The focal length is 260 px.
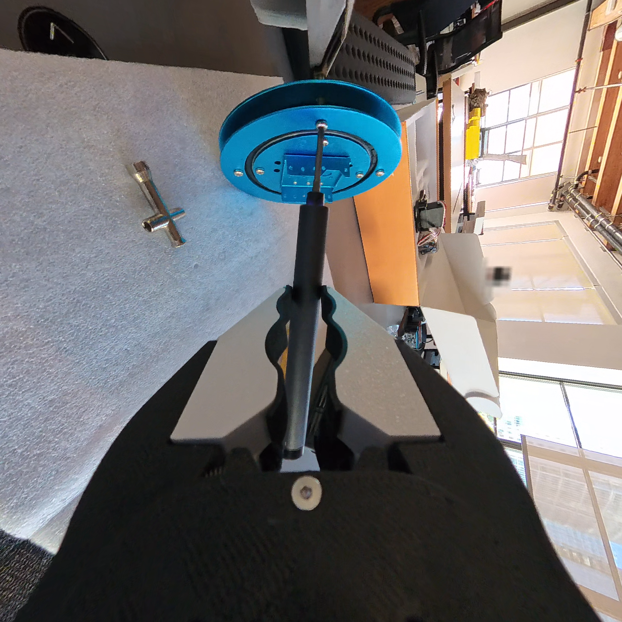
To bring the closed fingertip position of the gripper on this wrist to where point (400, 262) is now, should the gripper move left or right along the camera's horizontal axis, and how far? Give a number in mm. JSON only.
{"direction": "right", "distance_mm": 152}

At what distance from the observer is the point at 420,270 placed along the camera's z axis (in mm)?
517

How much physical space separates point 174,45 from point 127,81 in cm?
4.9

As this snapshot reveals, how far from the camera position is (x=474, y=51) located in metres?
2.301

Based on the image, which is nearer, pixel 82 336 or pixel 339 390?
pixel 339 390

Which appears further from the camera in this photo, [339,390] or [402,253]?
[402,253]

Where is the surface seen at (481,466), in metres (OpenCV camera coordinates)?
(0.038, 0.034, 0.058)

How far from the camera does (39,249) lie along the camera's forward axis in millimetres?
112

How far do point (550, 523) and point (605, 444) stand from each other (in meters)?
1.202

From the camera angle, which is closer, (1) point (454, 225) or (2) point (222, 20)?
(2) point (222, 20)

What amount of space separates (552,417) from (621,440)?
578 millimetres

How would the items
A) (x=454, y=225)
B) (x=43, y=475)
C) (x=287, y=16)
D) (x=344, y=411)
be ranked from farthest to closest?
(x=454, y=225)
(x=287, y=16)
(x=43, y=475)
(x=344, y=411)

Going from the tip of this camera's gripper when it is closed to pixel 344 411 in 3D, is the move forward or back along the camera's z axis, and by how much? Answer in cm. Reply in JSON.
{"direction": "back", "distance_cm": 8.3}

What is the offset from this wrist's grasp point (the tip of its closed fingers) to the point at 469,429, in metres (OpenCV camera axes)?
(0.041, 0.043, -0.088)

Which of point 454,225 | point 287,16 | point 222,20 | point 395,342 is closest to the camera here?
point 395,342

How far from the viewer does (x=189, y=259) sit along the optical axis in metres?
0.172

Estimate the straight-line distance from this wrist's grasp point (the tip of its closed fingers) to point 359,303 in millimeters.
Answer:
312

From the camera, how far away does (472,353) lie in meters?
0.494

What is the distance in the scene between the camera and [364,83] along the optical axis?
1.213 ft

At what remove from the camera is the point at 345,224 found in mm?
391

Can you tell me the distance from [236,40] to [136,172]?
0.505 ft

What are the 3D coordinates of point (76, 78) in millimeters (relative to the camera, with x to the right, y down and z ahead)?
(-108, -107, 120)

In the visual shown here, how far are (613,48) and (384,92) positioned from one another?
25.919 ft

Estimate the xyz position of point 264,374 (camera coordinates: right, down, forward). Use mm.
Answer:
(-14, 20, 81)

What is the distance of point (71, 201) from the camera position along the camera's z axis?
0.121 meters

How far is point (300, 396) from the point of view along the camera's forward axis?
0.153 metres

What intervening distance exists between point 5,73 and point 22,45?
0.058ft
